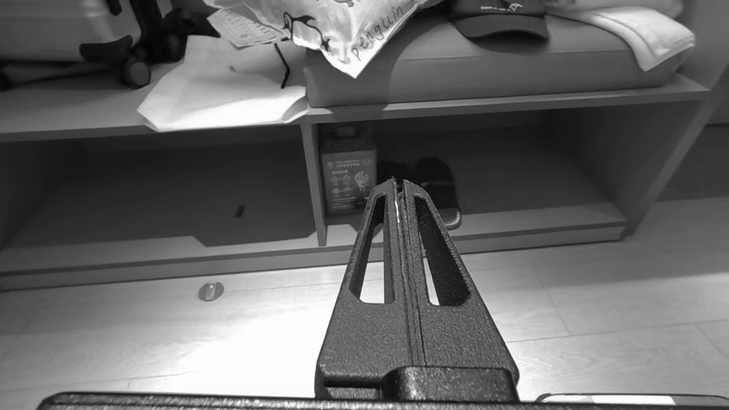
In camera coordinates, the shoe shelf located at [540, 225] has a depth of 94.6 cm.
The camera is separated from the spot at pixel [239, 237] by 93.1 cm.
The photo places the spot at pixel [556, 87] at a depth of 70.7 cm.
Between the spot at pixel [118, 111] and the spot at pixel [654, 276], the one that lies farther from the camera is the spot at pixel [654, 276].
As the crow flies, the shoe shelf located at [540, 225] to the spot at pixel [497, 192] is 15.3 cm.
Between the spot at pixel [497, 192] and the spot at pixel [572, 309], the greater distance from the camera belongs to the spot at pixel [497, 192].
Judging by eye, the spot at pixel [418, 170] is 107.4 cm from the camera.
